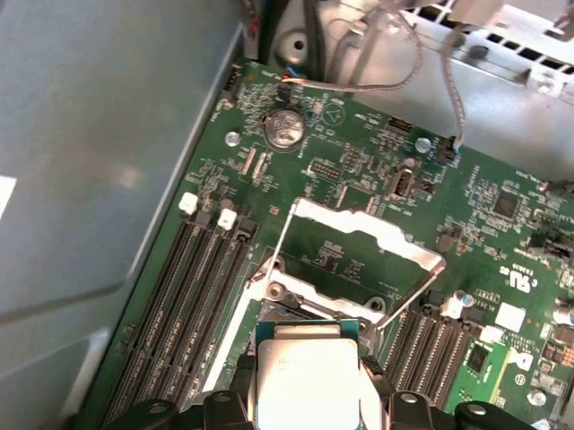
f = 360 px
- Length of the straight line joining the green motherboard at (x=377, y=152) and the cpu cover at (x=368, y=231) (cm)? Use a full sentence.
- Going straight from the green motherboard at (x=377, y=152) to the cpu cover at (x=368, y=231) covers 7.1 cm.
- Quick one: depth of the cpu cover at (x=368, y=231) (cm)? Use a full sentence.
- By my estimate, the cpu cover at (x=368, y=231) is 13.1 cm from the camera.
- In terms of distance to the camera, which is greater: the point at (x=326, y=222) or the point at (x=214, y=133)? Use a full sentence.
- When the point at (x=326, y=222) and the point at (x=214, y=133) are compared by camera distance, the farther is the point at (x=214, y=133).
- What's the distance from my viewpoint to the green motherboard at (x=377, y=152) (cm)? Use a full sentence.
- The camera is separated from the green motherboard at (x=377, y=152) by 18.7 cm.
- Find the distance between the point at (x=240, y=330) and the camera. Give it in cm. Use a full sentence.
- From where the picture was taken, the point at (x=240, y=330) is about 18.1 cm away.
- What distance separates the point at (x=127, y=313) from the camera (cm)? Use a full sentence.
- Measured from the camera, the point at (x=127, y=313) is 18.3 cm away.
